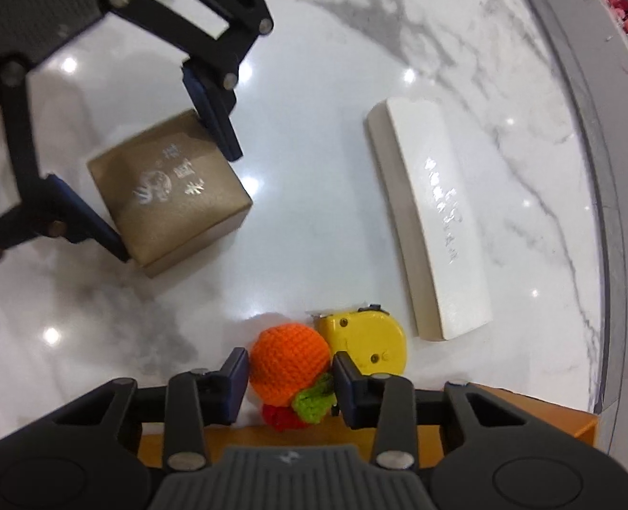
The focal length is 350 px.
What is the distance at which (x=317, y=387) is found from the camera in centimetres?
14.3

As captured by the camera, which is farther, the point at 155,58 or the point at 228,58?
the point at 155,58

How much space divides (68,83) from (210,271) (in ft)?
0.467

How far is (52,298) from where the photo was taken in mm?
150

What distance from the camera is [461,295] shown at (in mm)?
205

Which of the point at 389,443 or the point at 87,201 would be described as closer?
the point at 389,443

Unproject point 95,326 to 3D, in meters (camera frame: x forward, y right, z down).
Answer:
(0.162, -0.119, 0.037)

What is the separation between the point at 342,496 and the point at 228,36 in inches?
5.91

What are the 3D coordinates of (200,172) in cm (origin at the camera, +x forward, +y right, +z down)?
(14.3, -4.8, -3.6)

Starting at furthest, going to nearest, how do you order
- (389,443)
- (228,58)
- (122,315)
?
(122,315), (228,58), (389,443)

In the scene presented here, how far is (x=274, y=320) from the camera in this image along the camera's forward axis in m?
0.193

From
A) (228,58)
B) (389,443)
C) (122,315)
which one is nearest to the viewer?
(389,443)

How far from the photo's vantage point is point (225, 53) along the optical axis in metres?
0.115

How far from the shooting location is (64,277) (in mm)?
154

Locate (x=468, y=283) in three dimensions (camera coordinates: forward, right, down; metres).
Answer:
(0.208, 0.098, 0.017)

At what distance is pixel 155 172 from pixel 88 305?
86mm

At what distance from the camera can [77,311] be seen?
0.158 meters

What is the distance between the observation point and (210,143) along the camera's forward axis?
147mm

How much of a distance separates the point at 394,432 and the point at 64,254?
0.585 feet

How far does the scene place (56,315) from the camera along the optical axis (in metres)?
0.151

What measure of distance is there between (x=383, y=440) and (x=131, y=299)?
0.517 feet

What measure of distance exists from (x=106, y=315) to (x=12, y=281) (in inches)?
2.35

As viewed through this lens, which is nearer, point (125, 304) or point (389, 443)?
point (389, 443)
